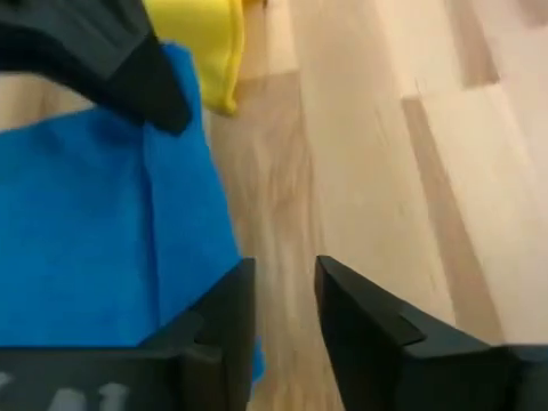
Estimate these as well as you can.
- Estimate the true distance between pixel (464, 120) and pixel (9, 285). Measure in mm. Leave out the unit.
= 227
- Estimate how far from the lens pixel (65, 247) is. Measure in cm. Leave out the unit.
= 17.4
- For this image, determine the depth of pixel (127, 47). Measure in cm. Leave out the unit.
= 12.8
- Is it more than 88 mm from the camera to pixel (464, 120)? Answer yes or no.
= yes
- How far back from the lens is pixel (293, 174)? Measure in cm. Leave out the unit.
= 17.0
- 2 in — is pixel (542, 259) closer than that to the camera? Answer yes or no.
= no
